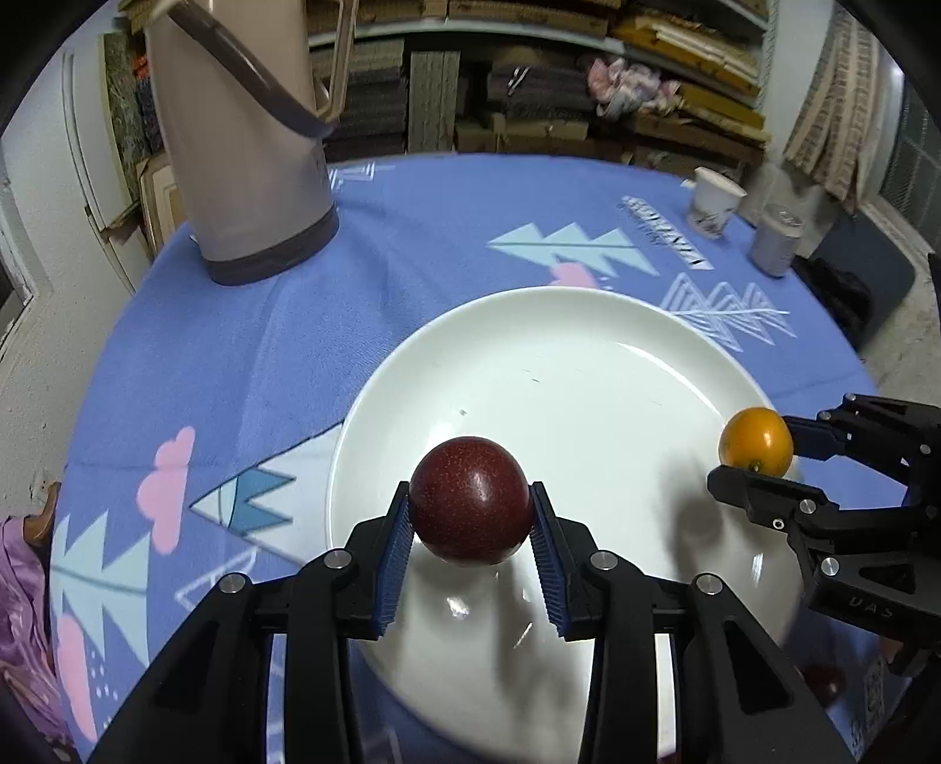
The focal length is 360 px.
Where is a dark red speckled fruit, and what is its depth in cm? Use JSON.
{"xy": [469, 492], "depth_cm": 9.6}
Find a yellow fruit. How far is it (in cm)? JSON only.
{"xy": [756, 441], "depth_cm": 11.3}
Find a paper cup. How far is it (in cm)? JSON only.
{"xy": [717, 197], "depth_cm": 32.4}
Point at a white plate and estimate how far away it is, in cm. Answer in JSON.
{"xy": [612, 404], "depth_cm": 20.5}
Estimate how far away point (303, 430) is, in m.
0.20
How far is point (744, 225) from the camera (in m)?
0.43
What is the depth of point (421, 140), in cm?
101.2
